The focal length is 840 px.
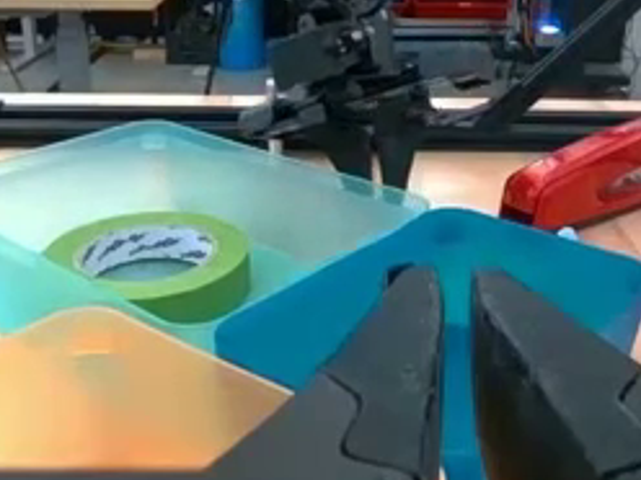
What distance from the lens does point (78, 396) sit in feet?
1.15

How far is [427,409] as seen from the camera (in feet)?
0.23

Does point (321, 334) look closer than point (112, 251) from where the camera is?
Yes

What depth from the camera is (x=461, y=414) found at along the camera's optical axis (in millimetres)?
383

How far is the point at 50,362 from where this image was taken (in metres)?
0.35

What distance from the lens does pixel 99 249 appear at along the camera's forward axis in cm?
52.1

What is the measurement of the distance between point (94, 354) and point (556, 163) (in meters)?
0.36

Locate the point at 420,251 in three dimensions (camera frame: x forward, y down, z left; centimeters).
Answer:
(44.9, 0.6, -5.4)

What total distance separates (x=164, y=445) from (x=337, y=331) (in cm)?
10.8

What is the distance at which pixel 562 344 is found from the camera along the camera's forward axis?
8.1 centimetres

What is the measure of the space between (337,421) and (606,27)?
745mm

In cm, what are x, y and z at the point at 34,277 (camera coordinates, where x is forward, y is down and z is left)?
(42.1, 1.7, 13.8)

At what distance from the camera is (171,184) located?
1.988 feet

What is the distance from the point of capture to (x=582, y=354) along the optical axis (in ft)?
0.26

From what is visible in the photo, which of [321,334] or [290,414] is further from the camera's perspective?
[321,334]

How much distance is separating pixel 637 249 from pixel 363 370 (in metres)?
0.54

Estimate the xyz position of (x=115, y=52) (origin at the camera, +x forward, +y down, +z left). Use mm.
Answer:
(3525, -789, 855)

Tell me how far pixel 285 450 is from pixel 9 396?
0.30m

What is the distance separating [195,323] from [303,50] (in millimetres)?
188

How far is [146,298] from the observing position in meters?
0.46

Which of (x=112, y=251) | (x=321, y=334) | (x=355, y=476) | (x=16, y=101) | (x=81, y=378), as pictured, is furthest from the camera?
(x=16, y=101)

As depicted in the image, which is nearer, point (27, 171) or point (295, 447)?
point (295, 447)

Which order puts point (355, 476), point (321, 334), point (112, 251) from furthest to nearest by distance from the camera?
point (112, 251) > point (321, 334) > point (355, 476)
